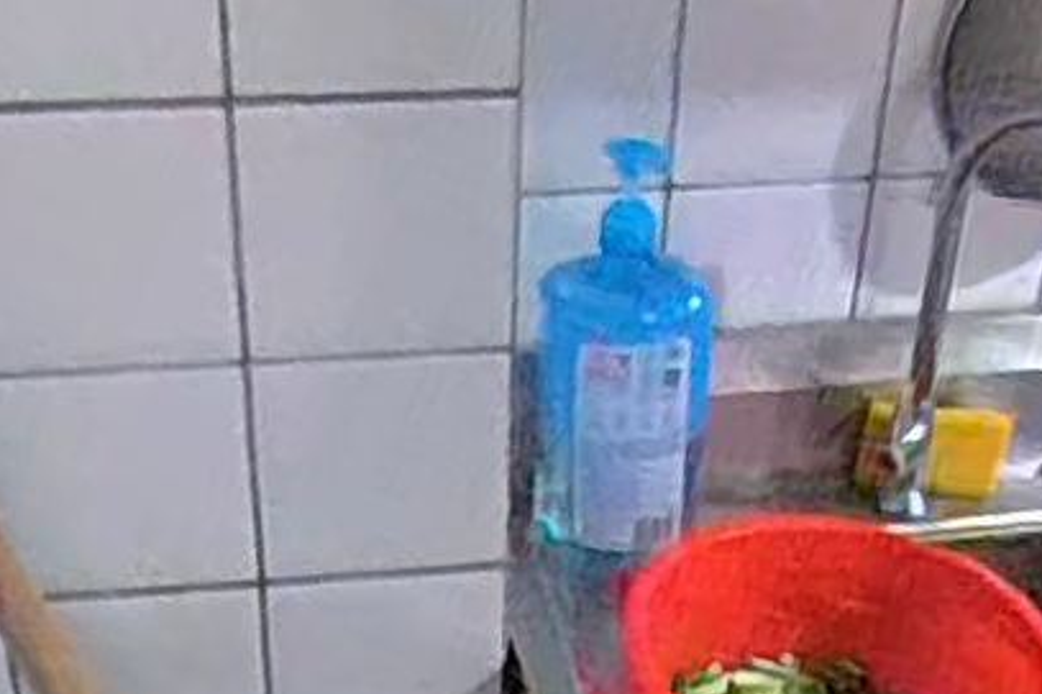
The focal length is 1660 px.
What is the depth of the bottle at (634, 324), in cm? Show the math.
Edges: (645, 138), (611, 559)
Real span ≈ 27.2 cm
Apparent span = √((645 - 611)² + (559 - 138)²) = 422 px
Depth = focal length × real span / apparent span = 1660 × 27.2 / 422 = 107.0 cm
